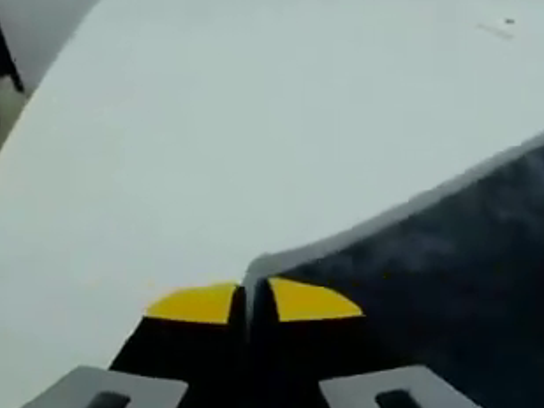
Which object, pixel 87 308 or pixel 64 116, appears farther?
pixel 64 116

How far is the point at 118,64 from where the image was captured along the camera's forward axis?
33.4 centimetres

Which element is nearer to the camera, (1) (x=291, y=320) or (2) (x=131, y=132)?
(1) (x=291, y=320)

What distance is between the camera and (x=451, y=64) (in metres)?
0.249

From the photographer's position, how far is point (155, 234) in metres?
0.172

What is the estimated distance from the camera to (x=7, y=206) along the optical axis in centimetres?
19.5

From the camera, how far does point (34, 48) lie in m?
1.870

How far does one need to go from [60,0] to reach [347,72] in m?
2.305

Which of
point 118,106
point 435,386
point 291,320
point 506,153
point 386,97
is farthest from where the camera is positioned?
point 118,106

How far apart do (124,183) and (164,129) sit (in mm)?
53

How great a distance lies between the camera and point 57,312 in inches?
5.64

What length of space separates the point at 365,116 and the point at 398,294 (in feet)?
0.411

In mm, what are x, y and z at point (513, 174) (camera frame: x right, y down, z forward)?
(123, -7, 161)

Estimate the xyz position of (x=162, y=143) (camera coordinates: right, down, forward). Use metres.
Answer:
(-0.068, -0.037, 0.224)

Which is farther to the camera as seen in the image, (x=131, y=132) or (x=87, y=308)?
(x=131, y=132)

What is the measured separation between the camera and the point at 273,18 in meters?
0.367

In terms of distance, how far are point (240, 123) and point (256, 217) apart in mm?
81

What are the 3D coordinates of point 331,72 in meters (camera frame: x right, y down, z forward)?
(0.045, -0.095, 0.260)

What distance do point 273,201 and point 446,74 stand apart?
0.166 m

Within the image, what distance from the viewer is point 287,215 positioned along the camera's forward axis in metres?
0.172

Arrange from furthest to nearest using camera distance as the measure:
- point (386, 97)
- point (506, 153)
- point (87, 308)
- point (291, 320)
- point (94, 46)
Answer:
1. point (94, 46)
2. point (386, 97)
3. point (506, 153)
4. point (87, 308)
5. point (291, 320)

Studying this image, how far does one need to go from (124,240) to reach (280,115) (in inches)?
4.81

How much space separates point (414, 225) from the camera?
0.152 meters
